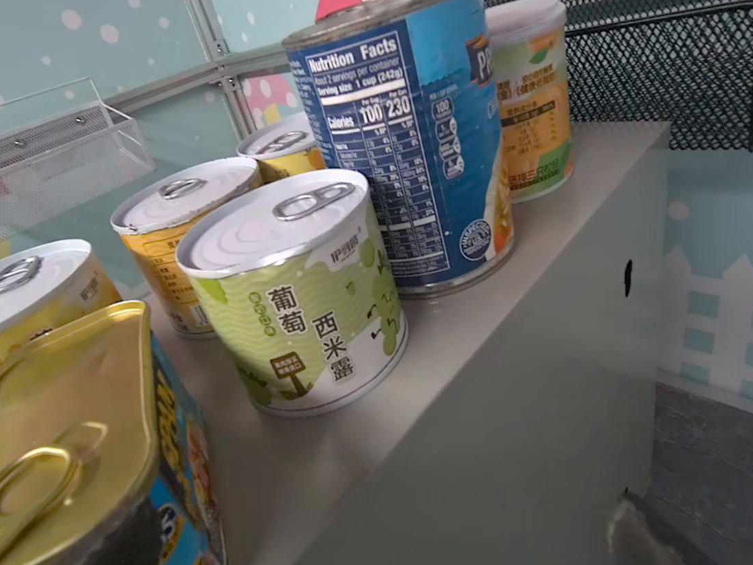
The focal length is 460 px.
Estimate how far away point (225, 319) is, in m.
0.157
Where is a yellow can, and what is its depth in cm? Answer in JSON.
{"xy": [48, 285], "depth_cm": 17.6}
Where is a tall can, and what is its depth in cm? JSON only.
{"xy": [286, 262], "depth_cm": 14.3}
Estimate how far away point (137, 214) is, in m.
0.232
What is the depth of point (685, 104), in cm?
28.8
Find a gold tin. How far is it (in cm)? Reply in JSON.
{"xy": [80, 436], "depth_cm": 11.6}
